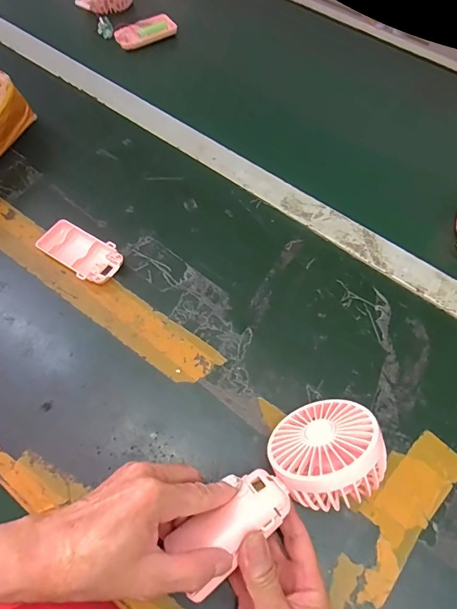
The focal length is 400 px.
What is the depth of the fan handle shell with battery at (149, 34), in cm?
62.3
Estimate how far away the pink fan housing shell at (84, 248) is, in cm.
44.2
